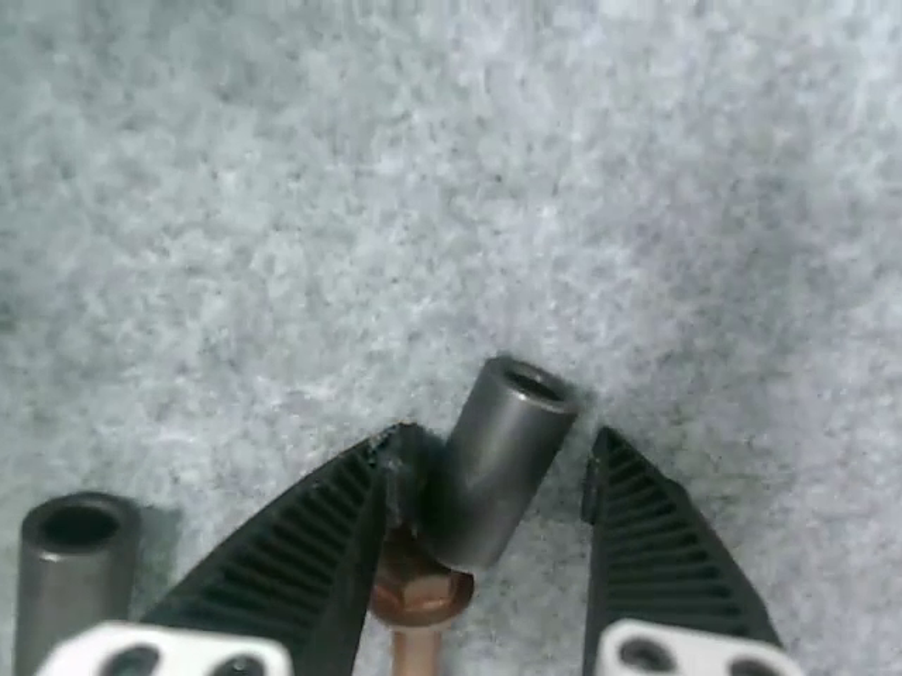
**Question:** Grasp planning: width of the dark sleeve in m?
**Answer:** 0.017 m

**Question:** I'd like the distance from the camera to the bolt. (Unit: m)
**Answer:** 0.111 m

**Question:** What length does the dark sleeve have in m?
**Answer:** 0.038 m

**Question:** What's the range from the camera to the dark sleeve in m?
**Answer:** 0.105 m

